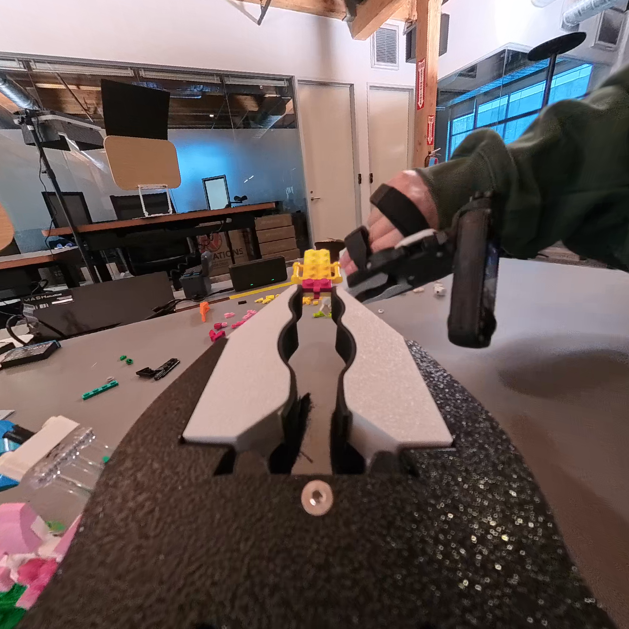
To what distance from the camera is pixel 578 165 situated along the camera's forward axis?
20.7cm

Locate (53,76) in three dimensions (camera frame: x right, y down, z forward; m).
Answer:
(-2.663, -2.429, 2.690)

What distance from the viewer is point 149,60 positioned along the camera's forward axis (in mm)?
2868

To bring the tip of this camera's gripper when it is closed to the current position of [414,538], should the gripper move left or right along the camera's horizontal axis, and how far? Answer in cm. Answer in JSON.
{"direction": "right", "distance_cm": 1.7}

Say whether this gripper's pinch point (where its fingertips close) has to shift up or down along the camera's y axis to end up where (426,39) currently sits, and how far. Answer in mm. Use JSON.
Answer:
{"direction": "up", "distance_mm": 2964}

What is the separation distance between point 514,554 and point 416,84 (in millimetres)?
4279

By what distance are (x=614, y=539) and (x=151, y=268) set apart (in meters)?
2.501

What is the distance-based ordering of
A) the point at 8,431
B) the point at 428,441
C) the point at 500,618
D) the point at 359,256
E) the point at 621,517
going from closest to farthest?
the point at 500,618 → the point at 428,441 → the point at 8,431 → the point at 621,517 → the point at 359,256

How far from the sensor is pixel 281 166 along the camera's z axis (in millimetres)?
3866

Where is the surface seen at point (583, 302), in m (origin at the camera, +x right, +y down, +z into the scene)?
(0.364, -0.017, 0.357)

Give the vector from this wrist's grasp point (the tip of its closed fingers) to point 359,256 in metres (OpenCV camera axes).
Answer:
(0.045, -0.044, 0.114)

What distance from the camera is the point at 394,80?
164.16 inches

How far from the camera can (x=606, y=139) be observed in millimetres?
197

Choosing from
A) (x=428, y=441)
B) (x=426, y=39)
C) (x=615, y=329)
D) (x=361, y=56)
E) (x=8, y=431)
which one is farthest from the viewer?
(x=361, y=56)

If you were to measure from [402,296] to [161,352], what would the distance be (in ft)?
1.248

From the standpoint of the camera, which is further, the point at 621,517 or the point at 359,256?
the point at 359,256

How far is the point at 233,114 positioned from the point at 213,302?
3.942 meters

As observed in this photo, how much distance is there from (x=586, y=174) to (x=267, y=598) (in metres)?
0.317

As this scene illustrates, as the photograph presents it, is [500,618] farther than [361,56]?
No

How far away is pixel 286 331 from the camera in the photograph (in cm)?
10.0

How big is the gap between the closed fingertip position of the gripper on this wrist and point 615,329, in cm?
36.2

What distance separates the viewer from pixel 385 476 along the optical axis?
53 mm

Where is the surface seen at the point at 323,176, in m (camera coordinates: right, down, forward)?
(0.138, -2.203, 4.200)

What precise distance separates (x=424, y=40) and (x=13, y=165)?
4500mm

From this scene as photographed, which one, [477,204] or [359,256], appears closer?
[477,204]

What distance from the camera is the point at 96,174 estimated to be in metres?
2.934

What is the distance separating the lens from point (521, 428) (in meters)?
0.189
